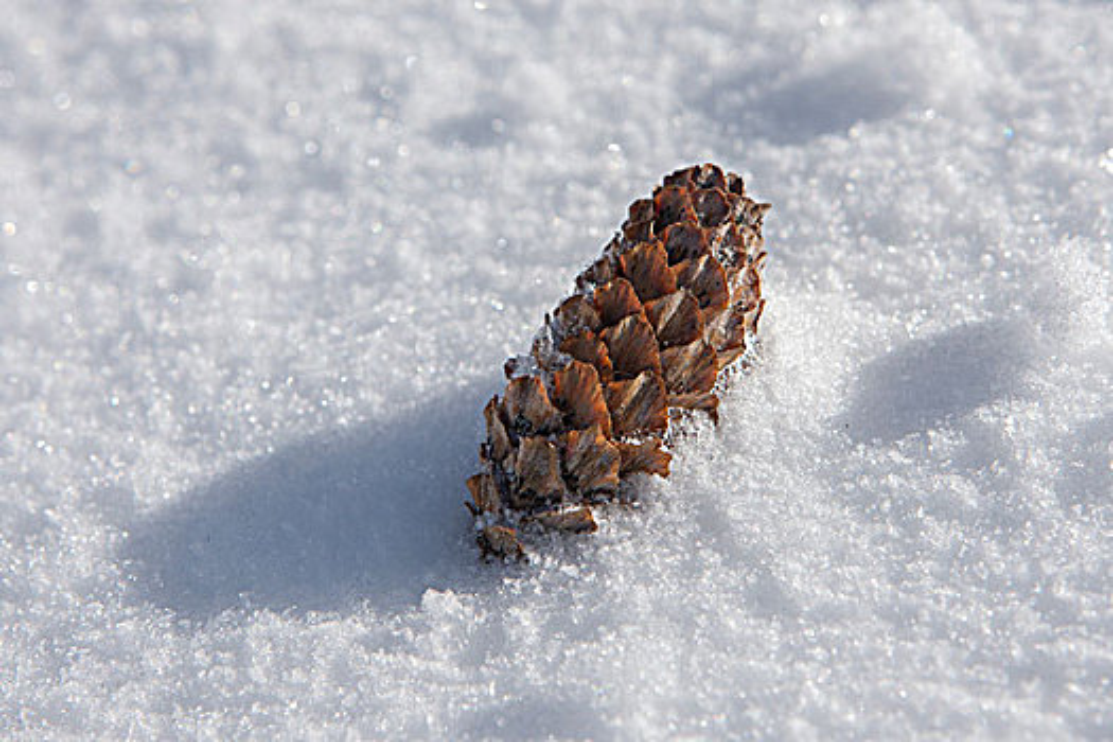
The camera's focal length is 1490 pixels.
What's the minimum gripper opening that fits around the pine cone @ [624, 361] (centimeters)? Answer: about 3.5 centimeters
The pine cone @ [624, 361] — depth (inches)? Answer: about 10.4 inches
